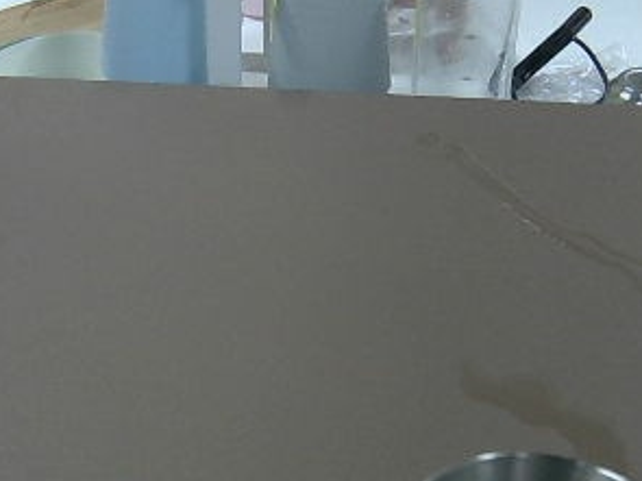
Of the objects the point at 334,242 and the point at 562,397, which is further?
the point at 334,242

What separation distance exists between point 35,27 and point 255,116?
428mm

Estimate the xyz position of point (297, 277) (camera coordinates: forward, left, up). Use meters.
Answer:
(0.416, 0.010, -0.015)

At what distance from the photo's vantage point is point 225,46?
0.594 metres

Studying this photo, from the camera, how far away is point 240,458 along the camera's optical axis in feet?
1.075

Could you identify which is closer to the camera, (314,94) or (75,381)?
(75,381)

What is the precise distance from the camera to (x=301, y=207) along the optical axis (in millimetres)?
462

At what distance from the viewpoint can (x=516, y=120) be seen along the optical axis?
536 millimetres

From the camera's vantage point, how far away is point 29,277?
0.414 metres

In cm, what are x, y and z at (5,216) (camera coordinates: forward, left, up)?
(45.2, 14.1, 1.1)

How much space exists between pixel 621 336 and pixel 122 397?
18.8 centimetres

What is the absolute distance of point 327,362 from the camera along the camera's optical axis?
1.216 ft

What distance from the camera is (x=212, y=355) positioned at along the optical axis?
0.372 m

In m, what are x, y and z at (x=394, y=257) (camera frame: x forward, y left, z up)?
(0.428, -0.031, -0.008)

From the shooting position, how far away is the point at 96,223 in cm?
44.8

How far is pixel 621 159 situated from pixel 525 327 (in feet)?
0.491

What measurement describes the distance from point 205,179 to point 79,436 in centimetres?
17.7

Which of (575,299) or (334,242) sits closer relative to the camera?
(575,299)

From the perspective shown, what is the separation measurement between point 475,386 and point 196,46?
1.059ft

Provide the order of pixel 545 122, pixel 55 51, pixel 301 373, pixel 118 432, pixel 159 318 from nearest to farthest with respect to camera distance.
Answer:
pixel 118 432
pixel 301 373
pixel 159 318
pixel 545 122
pixel 55 51

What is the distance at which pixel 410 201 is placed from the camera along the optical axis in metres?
0.467

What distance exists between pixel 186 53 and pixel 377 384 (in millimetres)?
311

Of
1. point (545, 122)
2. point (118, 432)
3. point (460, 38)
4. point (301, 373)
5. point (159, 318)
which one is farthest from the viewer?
point (460, 38)
